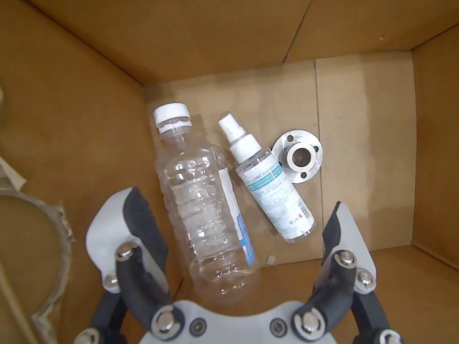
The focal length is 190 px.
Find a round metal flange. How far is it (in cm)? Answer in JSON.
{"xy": [298, 150], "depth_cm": 18.3}
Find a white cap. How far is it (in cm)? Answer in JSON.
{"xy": [245, 146], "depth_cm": 17.6}
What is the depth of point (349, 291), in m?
0.069
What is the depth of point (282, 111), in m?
0.201
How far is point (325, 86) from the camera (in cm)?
19.6
